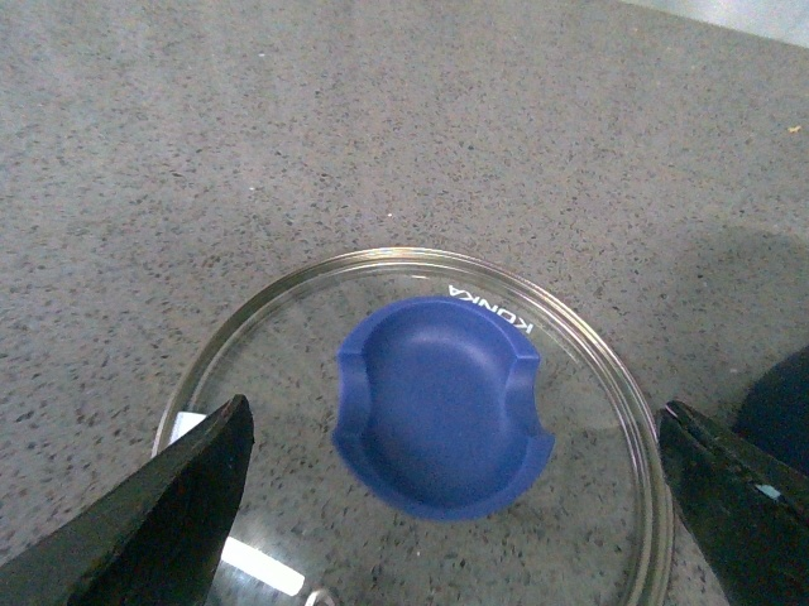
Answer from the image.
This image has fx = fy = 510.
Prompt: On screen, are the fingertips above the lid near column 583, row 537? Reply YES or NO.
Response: YES

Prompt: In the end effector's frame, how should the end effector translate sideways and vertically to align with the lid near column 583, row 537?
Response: right by 4.8 cm, down by 7.2 cm

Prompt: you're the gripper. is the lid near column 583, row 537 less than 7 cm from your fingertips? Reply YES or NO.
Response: NO

